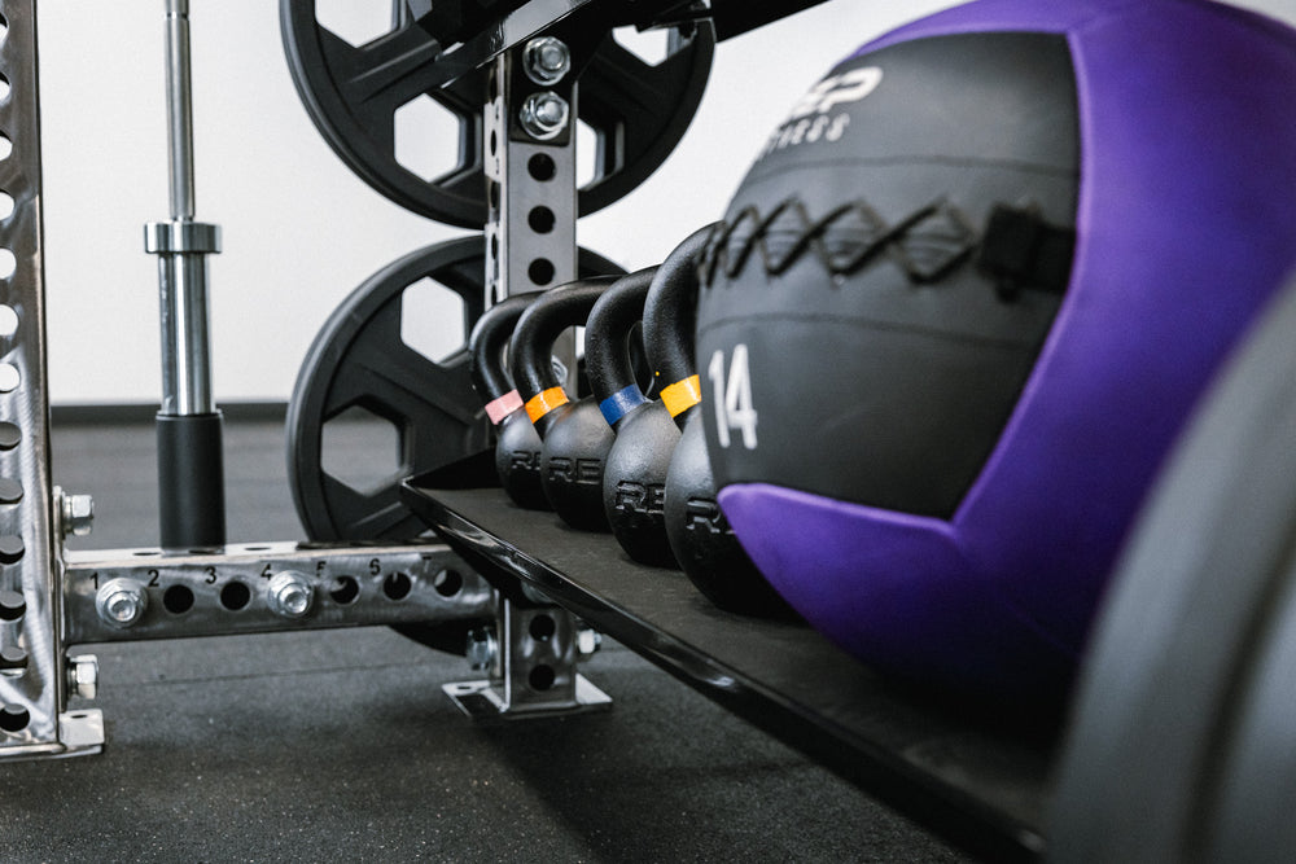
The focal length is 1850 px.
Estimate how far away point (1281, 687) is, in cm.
72.4
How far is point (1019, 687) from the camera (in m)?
0.953
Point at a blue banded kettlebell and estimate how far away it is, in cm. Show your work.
Location: (631, 425)
Endpoints: (618, 280), (647, 562)
Apparent span = √((647 − 618)² + (562 − 280)²) = 283 px
Actual span ≈ 21.6 cm
Distance from the camera = focal length × actual span ÷ apparent span = 1850 × 21.6 ÷ 283 = 141.2 cm
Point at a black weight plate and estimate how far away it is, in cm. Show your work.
Location: (390, 394)
Endpoints: (312, 539), (478, 236)
Apparent span = √((478 − 312)² + (539 − 236)²) = 345 px
Actual span ≈ 41.6 cm
Distance from the camera = focal length × actual span ÷ apparent span = 1850 × 41.6 ÷ 345 = 223.1 cm
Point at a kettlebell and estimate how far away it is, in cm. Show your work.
Location: (691, 459)
Endpoints: (668, 257), (730, 610)
Apparent span = √((730 − 668)² + (610 − 257)²) = 358 px
Actual span ≈ 24.1 cm
Distance from the camera = focal length × actual span ÷ apparent span = 1850 × 24.1 ÷ 358 = 124.5 cm
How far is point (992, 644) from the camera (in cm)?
94.5
